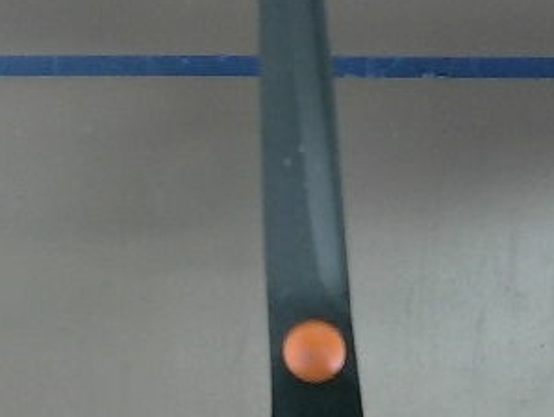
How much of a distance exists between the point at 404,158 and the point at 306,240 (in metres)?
0.287

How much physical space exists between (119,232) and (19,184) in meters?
0.056

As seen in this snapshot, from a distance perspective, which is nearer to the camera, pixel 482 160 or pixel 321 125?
pixel 321 125

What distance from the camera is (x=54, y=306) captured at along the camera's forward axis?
43.6 centimetres

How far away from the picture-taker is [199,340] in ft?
1.433

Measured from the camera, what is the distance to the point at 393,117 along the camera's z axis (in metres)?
0.423

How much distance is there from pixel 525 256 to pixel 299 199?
1.010 ft

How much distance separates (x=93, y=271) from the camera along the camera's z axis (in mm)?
434

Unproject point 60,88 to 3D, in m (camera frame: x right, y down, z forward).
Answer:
(-0.108, -0.060, 0.425)

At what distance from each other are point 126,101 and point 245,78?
6.0cm

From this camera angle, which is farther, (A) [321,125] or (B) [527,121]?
(B) [527,121]

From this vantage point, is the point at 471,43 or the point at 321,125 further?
the point at 471,43

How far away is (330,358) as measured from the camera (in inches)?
5.68

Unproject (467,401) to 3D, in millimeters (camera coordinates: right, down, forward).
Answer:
(97, 99, 438)

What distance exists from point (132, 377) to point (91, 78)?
15.3cm

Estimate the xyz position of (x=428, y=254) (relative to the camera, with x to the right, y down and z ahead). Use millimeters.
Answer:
(76, 23, 430)

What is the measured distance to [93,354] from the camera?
1.439ft

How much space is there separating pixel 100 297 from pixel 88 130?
0.085 meters

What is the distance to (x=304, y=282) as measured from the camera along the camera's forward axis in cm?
14.6

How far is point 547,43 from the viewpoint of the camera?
419mm

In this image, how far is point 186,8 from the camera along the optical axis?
41.9cm
